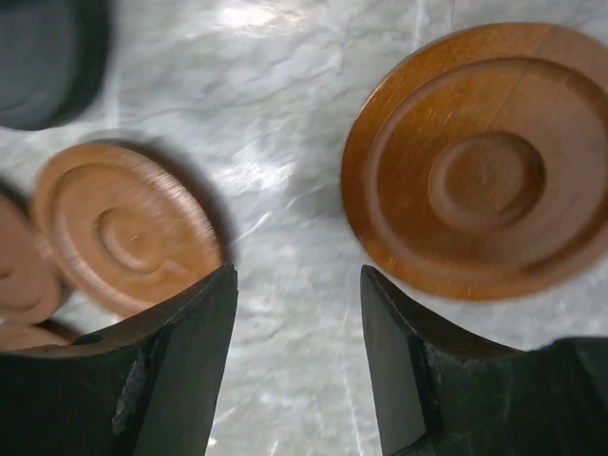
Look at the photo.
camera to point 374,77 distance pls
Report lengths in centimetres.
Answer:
Somewhere near 14.2 centimetres.
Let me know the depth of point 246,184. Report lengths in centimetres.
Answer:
Approximately 17.6 centimetres.
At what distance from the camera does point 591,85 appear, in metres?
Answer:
Looks like 0.121 metres.
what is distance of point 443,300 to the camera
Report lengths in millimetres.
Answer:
It's roughly 181 millimetres from the lens.
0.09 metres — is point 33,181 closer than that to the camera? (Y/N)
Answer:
N.
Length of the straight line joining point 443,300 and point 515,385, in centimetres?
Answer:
That's roughly 14.6 centimetres.
